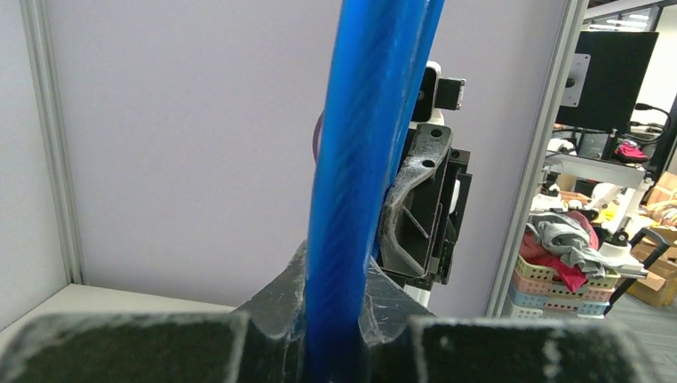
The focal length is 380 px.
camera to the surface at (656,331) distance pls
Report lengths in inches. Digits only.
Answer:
87.3
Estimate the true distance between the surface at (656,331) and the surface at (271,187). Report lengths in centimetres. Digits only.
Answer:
258.8
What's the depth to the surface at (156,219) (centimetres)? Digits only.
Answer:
90.9
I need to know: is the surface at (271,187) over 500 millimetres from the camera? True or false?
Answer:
True.
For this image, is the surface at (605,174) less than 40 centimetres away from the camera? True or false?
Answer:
False.
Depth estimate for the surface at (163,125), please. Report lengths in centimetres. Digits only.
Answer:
83.4
